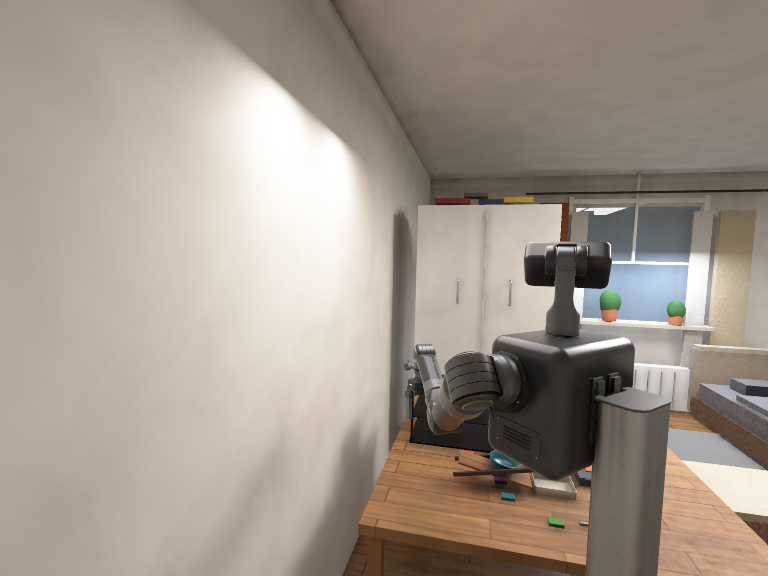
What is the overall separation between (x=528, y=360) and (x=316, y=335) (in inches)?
38.15

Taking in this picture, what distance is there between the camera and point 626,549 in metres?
0.719

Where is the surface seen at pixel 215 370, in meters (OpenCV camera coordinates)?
(-0.416, 0.204, 0.962)

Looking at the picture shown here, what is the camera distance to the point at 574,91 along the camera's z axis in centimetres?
237.9

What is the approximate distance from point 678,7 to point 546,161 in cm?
255.8

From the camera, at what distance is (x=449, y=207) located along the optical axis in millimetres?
2805

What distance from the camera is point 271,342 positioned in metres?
1.225

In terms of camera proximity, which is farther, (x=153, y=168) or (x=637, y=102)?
(x=637, y=102)

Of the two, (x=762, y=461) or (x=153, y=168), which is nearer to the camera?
(x=153, y=168)

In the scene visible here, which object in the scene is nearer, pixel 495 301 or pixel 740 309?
pixel 495 301

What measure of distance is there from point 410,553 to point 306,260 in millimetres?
1824

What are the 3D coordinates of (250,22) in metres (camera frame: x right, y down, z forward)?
(-0.359, -0.714, 1.048)

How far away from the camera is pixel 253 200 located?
1095 mm

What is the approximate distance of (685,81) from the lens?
7.270ft

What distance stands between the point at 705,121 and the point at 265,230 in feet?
10.925

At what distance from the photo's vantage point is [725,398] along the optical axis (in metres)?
3.727

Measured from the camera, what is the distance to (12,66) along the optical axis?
0.522 metres

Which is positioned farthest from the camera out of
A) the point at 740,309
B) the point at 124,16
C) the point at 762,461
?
the point at 740,309

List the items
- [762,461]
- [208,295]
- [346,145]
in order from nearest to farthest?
[208,295], [346,145], [762,461]

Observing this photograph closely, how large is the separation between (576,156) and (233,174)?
379.6 cm

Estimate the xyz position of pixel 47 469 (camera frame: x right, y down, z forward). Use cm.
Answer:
(-50.6, 27.3, 58.6)

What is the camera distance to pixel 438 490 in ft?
5.016

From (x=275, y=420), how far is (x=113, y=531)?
58.6 cm
